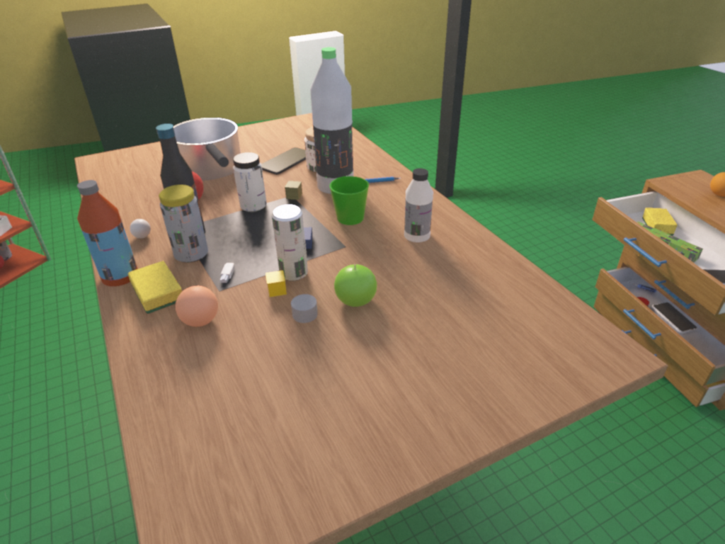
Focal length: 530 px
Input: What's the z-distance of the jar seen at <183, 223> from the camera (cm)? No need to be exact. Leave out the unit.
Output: 97
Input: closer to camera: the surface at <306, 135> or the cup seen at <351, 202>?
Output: cup seen at <351, 202>
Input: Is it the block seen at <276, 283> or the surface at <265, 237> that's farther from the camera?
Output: surface at <265, 237>
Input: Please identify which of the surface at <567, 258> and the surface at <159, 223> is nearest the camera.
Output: surface at <159, 223>
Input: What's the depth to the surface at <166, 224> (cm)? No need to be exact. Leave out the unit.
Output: 98
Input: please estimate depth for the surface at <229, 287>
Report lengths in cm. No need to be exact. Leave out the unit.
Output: 96
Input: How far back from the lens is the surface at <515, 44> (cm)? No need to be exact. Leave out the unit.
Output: 398
